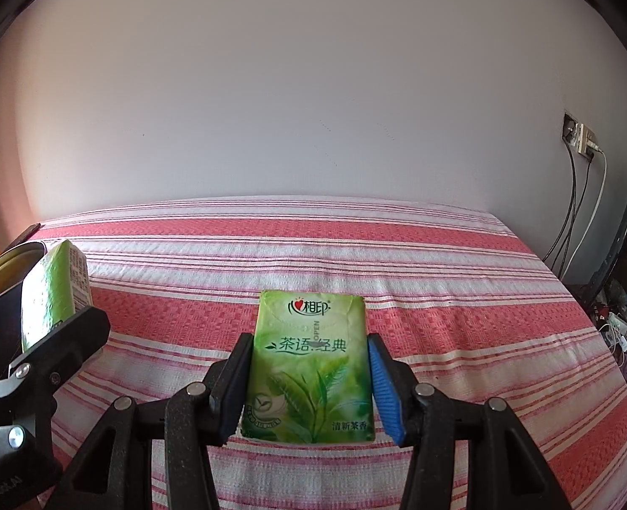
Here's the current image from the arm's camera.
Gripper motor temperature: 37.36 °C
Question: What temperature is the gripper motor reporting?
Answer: The gripper motor is reporting 37.36 °C.

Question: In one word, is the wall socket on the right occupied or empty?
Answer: Occupied

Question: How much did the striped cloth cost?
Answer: The photo doesn't show what the striped cloth cost, so I can't tell.

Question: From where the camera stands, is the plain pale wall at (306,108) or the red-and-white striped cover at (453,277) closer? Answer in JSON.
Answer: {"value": "red-and-white striped cover"}

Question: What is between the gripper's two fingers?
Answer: A green packet with leaf pictures

